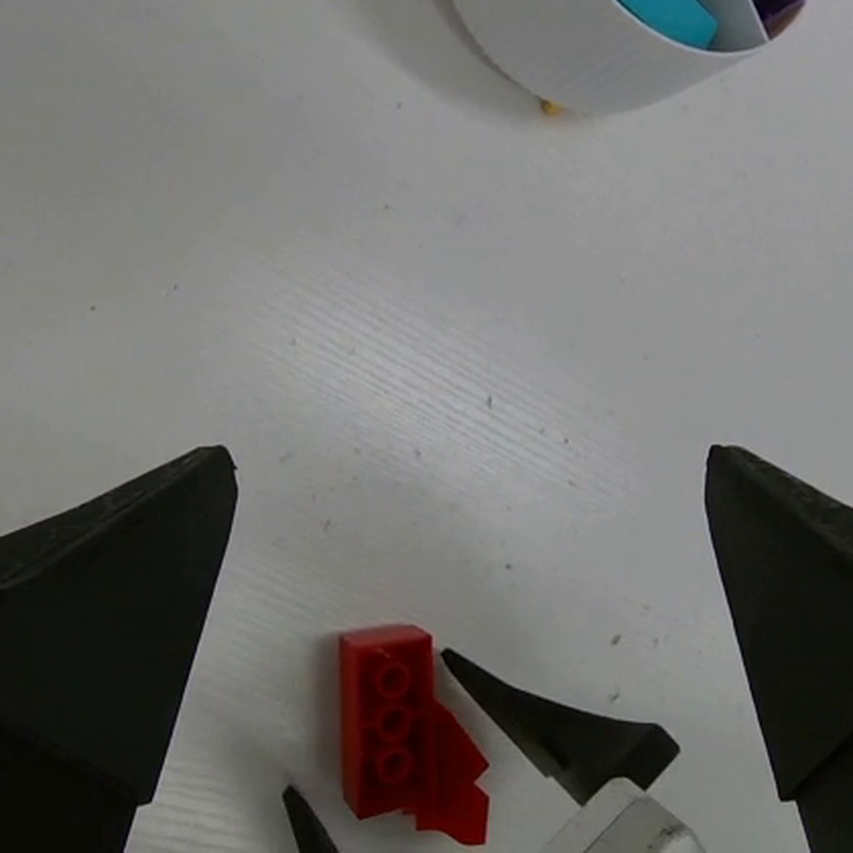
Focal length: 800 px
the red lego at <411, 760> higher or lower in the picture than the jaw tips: Lower.
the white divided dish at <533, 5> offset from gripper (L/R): Right 0.8 in.
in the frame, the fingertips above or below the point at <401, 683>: Above.
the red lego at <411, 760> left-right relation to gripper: Left.
